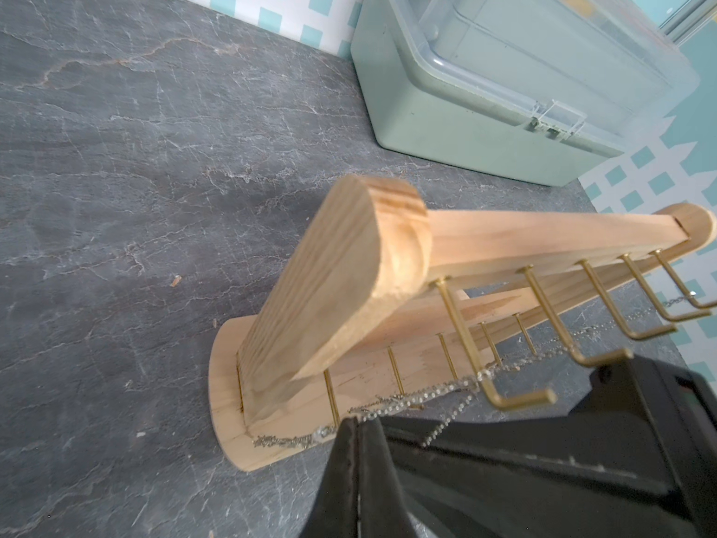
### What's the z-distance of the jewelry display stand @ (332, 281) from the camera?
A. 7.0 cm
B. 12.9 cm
A.

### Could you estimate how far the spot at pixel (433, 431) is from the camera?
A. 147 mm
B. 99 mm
B.

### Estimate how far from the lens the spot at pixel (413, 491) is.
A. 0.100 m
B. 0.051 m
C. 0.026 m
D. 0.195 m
A.

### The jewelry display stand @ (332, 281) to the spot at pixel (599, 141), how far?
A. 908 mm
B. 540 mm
B.

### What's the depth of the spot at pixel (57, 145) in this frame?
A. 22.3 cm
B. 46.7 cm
A.

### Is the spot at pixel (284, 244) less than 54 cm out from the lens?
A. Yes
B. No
A.

